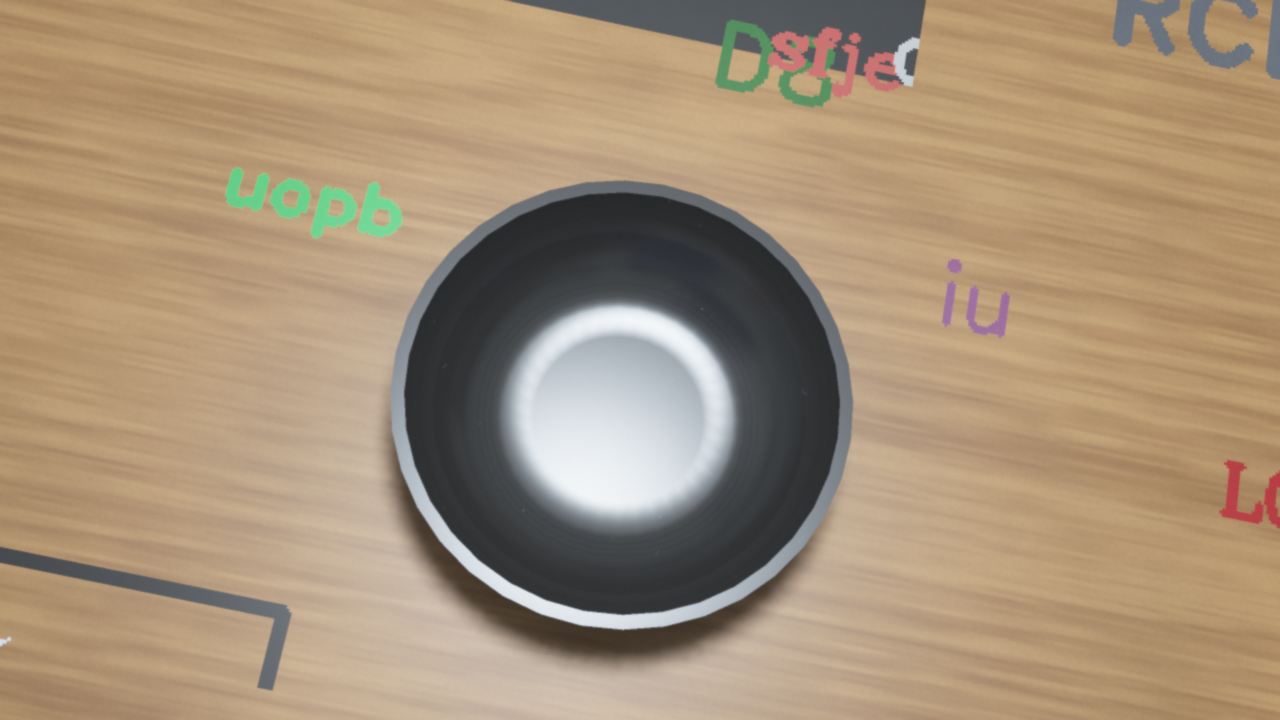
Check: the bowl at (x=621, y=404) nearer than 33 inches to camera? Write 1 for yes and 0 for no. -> 1
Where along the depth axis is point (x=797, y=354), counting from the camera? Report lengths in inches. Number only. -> 16.3
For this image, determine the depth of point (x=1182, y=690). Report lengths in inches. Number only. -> 16.3
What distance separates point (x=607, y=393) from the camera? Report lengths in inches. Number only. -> 16.5
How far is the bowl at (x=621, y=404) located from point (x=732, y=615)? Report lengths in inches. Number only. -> 2.2
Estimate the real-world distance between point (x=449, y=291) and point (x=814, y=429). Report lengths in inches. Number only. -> 3.5
